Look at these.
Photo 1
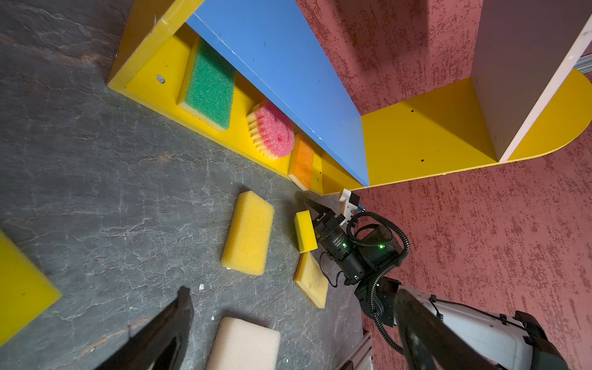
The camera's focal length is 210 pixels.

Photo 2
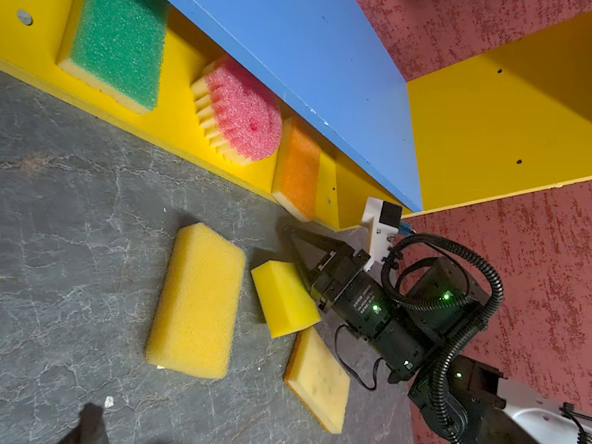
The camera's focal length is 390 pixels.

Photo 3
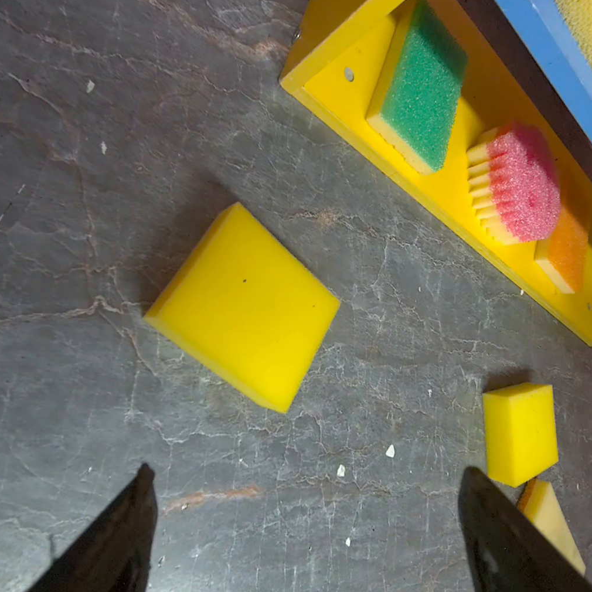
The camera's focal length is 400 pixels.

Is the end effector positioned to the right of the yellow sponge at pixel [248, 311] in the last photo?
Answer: yes
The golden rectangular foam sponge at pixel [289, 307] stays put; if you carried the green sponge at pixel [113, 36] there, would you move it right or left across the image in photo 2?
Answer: right
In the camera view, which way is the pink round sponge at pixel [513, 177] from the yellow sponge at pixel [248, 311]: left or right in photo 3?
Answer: right
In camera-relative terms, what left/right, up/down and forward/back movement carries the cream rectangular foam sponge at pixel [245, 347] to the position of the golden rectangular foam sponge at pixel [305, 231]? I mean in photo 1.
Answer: 8.9 cm to the right, 11.4 cm up, 15.1 cm forward
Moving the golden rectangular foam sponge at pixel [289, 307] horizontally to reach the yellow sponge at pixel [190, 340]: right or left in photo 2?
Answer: left
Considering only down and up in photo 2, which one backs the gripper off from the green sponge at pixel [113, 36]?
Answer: down
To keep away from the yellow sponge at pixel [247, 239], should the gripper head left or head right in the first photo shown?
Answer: right
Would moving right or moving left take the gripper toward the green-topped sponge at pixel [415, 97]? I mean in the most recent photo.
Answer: right
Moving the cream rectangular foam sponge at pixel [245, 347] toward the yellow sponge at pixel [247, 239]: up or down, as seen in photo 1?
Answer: up
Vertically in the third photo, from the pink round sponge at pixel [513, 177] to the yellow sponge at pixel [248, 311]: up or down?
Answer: down
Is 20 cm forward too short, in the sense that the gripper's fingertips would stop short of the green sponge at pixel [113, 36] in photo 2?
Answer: yes
